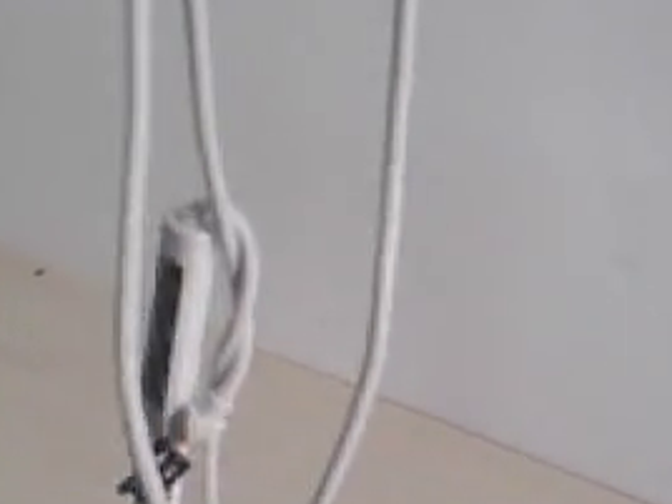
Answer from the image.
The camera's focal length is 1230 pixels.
How far from the camera would you say the spot at <53, 492> is? Answer in cm. Just the number. Answer: 62.4
How far from the camera would you say the spot at <104, 56> is? Answer in cm. Just the number. Answer: 74.0
How far from the camera would you say the spot at <623, 317> is? Answer in cm. Just the number. Answer: 58.7
How far from the camera would you say the spot at <615, 246> is? Answer in cm. Just the number. Answer: 57.4
How far from the camera would you say the spot at <264, 277> is? Answer in cm. Just the number. Answer: 72.7
How far from the camera would you say the spot at <487, 322> is? Answer in cm. Just the number. Answer: 63.6
